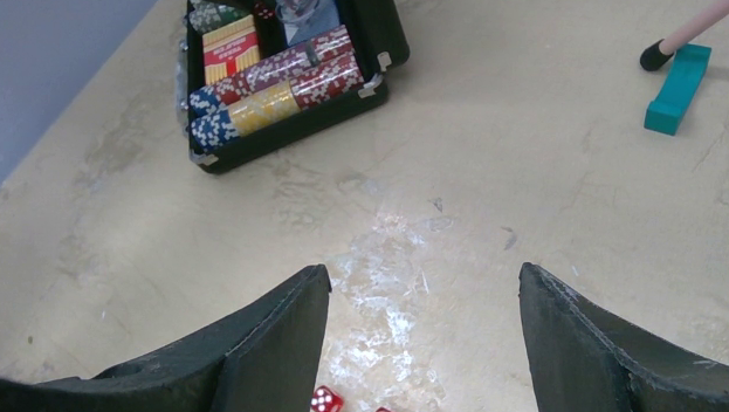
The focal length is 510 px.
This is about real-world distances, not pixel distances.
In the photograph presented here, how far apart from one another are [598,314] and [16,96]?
0.82m

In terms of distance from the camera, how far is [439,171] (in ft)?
1.47

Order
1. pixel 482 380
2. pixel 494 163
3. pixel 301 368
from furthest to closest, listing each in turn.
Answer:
pixel 494 163, pixel 482 380, pixel 301 368

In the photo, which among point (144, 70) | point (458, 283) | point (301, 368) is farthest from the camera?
point (144, 70)

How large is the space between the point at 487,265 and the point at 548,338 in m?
0.28

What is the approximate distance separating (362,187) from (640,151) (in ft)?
0.79

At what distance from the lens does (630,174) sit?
0.38 metres

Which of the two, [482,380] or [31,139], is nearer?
[482,380]

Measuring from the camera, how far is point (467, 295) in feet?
1.25

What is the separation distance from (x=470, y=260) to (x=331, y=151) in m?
0.19

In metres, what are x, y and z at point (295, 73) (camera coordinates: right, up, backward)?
(-0.067, 0.132, -0.518)

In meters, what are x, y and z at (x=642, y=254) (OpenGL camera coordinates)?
(0.200, -0.035, -0.343)

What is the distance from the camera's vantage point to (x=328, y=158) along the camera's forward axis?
19.81 inches

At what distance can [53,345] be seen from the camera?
0.52 m

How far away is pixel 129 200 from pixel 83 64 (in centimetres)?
31.2

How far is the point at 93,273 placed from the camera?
1.790 ft

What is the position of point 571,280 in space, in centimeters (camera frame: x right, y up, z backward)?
(15.1, -5.4, -35.5)

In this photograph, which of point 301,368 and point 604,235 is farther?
point 604,235

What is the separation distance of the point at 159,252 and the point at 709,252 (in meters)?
0.48

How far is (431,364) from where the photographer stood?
0.36 metres

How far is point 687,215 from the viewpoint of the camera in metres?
0.34

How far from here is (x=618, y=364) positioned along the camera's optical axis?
0.07 meters

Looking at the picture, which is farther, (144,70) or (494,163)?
(144,70)
